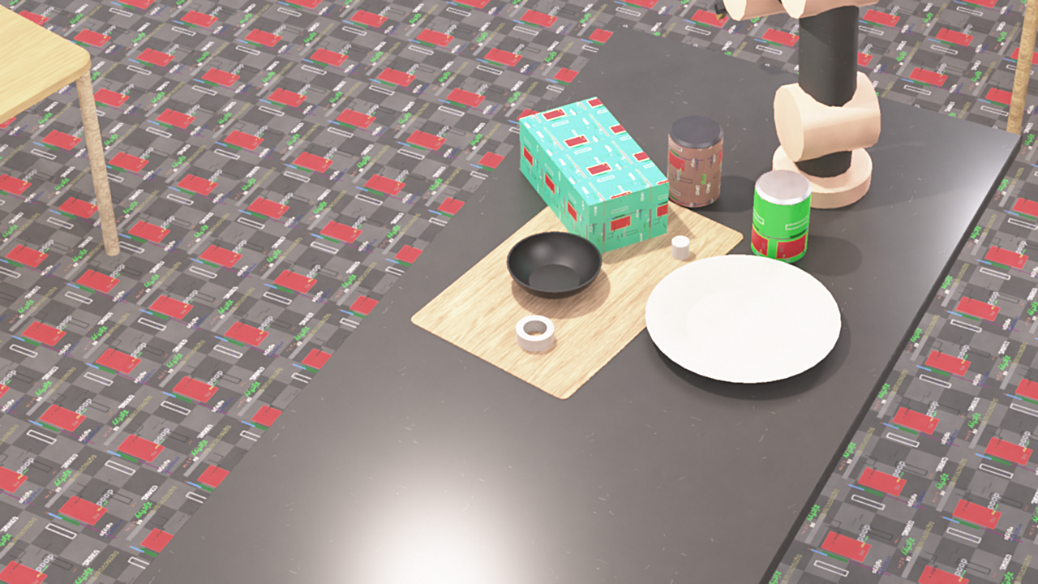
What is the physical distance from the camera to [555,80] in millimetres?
4753

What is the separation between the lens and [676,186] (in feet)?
9.890

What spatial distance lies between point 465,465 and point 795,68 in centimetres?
232.9

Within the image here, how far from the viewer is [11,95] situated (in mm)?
3940

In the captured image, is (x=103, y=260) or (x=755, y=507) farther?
(x=103, y=260)

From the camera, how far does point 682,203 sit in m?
3.026

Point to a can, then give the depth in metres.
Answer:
(781,216), 2.880 metres

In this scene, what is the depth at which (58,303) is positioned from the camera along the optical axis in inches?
165.64

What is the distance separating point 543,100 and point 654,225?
1763 mm

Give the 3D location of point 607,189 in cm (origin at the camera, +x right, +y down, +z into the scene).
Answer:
(11.8, -13.7, 291.8)

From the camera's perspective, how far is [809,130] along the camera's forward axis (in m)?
2.948

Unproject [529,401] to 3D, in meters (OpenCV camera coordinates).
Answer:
(0.014, 0.137, 2.742)

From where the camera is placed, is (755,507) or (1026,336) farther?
(1026,336)

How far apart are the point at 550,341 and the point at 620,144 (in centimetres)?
33.7

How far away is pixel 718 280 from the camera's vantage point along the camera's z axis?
2898 mm

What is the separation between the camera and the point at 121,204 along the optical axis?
14.568 ft

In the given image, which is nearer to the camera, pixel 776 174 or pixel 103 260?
pixel 776 174

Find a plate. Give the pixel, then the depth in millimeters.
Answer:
(743, 318), 2847 millimeters

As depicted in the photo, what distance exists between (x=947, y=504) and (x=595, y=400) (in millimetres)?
1232
